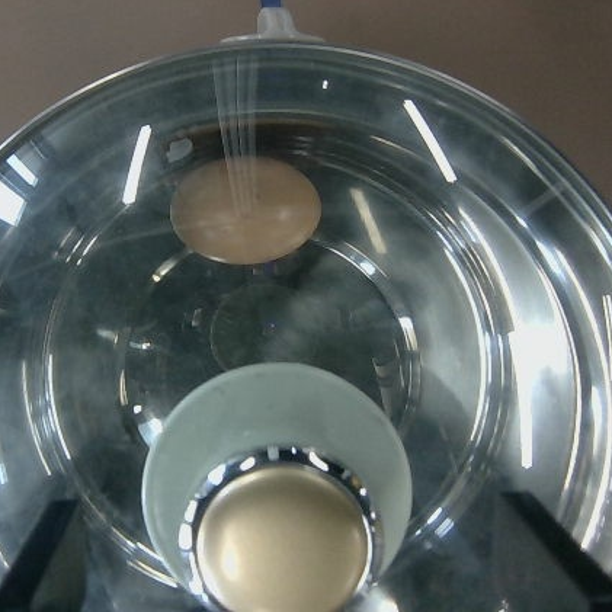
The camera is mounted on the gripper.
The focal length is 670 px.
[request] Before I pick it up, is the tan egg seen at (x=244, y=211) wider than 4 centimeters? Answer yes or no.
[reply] Yes.
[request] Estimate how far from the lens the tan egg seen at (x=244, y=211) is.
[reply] The depth is 256 millimeters.
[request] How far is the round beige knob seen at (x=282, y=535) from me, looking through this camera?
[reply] Roughly 142 millimeters from the viewpoint.
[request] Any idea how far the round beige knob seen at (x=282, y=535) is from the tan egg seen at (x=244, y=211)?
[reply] Estimated: 137 millimeters.
